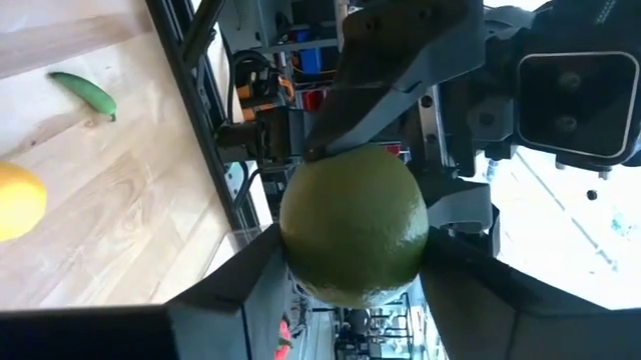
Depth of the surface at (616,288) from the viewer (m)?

2.850 m or so.

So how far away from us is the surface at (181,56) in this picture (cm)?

It's roughly 41.2 cm from the lens.

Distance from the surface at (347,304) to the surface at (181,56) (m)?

Around 0.415 m, point to point.

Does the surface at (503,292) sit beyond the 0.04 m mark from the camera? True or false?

true

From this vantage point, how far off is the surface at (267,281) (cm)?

7.8 cm.

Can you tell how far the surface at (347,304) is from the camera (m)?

Somewhere near 0.097 m.

